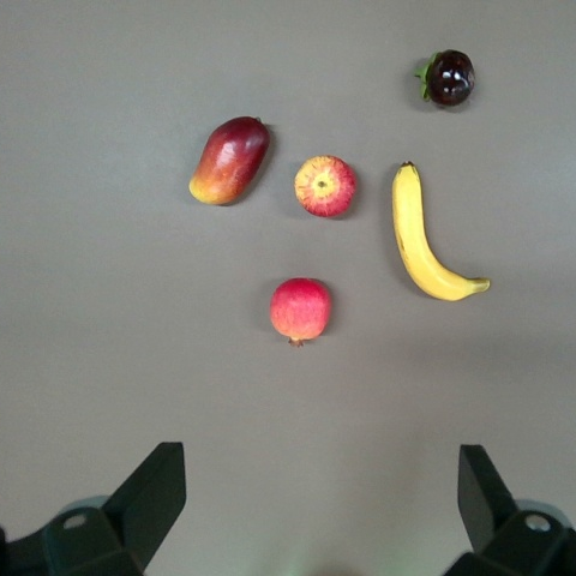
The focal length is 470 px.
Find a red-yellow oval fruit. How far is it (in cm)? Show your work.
Location: (235, 147)
Edges: (211, 203), (249, 117)
Size in pixels = √((249 − 211)² + (203 − 117)²) = 94 px
True size ≈ 11.3 cm
Distance from the camera = focal length × true size / size in pixels = 470 × 11.3 / 94 = 56.5 cm
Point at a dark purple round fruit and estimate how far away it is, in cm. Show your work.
Location: (447, 77)
Edges: (440, 53), (454, 105)
Size in pixels = √((454 − 440)² + (105 − 53)²) = 54 px
True size ≈ 6.0 cm
Distance from the camera = focal length × true size / size in pixels = 470 × 6.0 / 54 = 52.2 cm
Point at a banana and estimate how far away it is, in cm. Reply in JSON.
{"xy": [444, 285], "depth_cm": 58.5}
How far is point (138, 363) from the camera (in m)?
0.651
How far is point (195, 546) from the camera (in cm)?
69.9
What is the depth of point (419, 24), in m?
0.569
